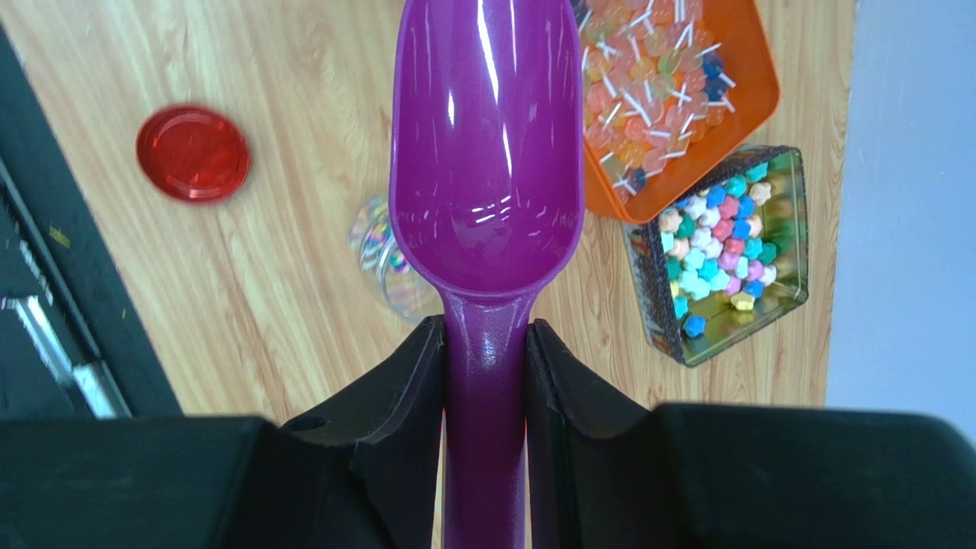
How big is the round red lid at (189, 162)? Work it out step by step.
True span: about 6.2 cm
Edge pixels: (178, 198), (207, 109)
Span in the image = sqrt((207 - 178)^2 + (198 - 109)^2) = 94 px
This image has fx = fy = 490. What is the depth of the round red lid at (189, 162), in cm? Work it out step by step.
Distance = focal length * true span / span in the image = 490 * 6.2 / 94 = 32.3 cm
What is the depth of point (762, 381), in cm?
60.8
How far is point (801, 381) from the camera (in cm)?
63.6
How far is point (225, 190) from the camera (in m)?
0.33
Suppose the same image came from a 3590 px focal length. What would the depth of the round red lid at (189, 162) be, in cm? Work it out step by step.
Distance = focal length * true span / span in the image = 3590 * 6.2 / 94 = 236.8 cm
